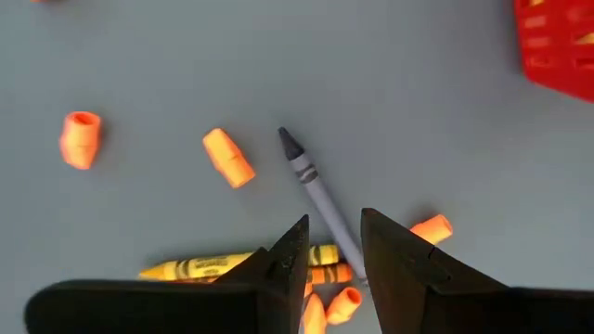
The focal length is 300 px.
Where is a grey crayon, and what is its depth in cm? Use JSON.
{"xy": [302, 165], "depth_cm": 12.9}
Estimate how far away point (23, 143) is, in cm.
12.4
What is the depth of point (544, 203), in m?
0.147
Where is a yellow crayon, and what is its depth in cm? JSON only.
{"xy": [202, 267], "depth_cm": 13.5}
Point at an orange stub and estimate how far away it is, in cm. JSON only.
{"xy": [79, 139], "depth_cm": 11.7}
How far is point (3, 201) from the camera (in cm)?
13.1
